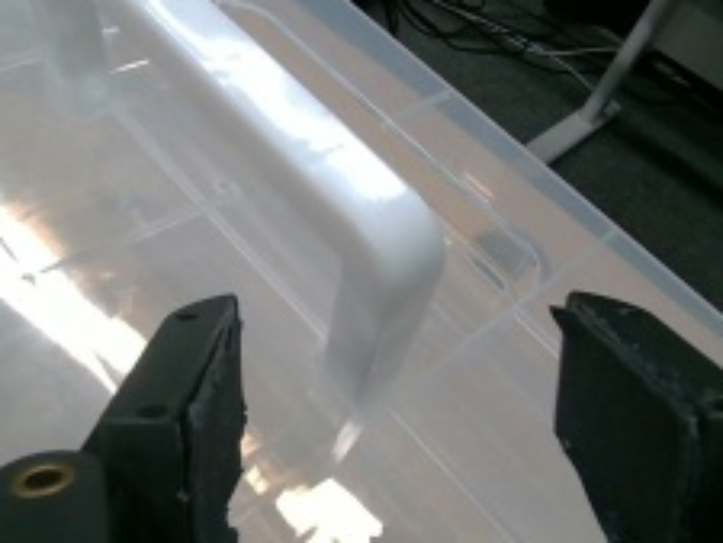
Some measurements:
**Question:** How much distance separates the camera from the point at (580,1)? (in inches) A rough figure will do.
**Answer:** I'd estimate 80 inches.

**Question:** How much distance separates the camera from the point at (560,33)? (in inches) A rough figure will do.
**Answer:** I'd estimate 79 inches.

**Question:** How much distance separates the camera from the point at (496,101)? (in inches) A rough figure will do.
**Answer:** I'd estimate 69 inches.

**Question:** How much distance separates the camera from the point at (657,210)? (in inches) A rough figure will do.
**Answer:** I'd estimate 65 inches.

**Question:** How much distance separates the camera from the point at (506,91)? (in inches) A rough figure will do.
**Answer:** I'd estimate 70 inches.

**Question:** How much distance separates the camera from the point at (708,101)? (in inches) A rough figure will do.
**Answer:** I'd estimate 77 inches.

